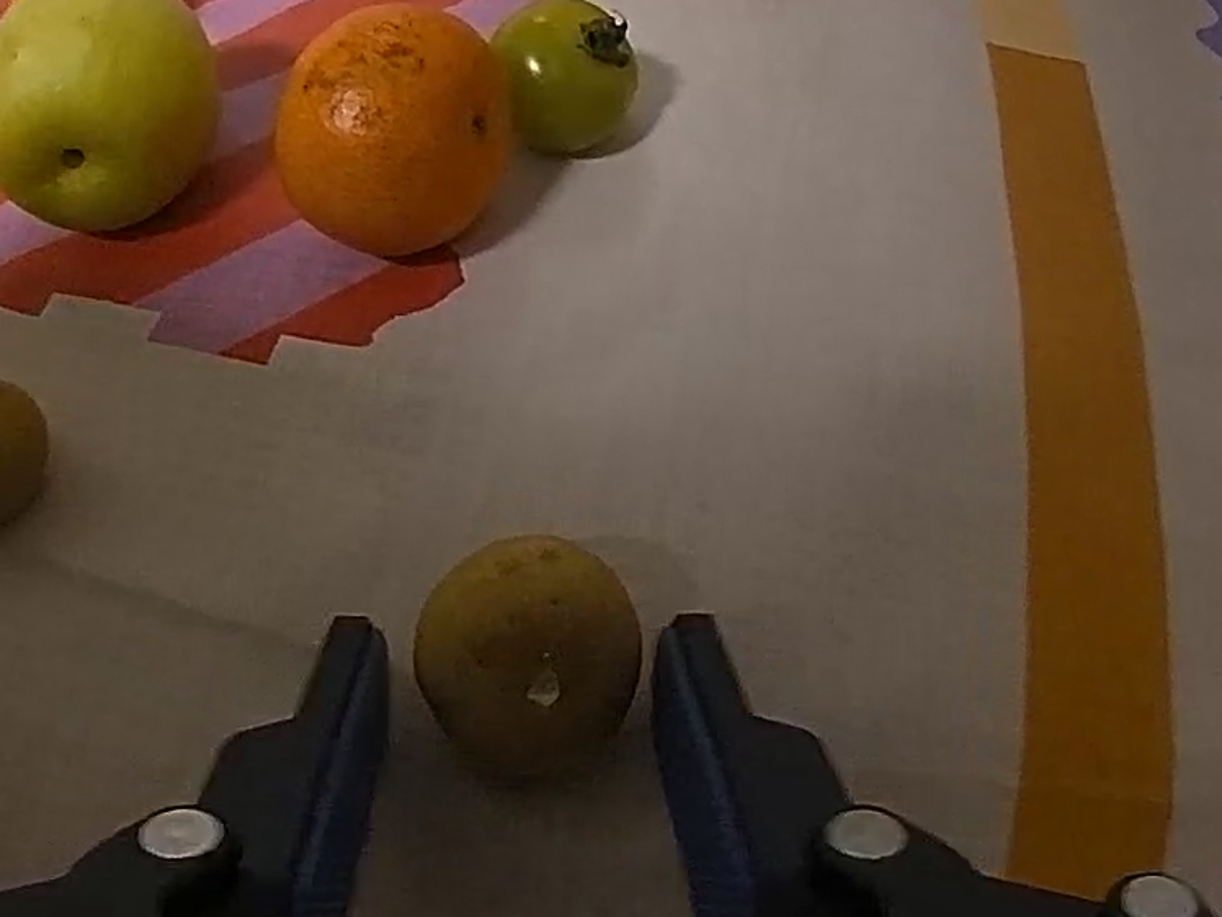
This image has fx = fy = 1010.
Query: which way must the green apple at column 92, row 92 travel sideways to end up centred in the photo?
A) left
B) right
Result: B
Query: Pretend the robot grabs the green apple and brings it to the small orange at column 391, row 144. Does the gripper carry it left or right in the frame?
A) left
B) right
Result: B
Query: is the small orange at column 391, row 144 too wide for a gripper opening of 2 cm?
A) Yes
B) No
Result: A
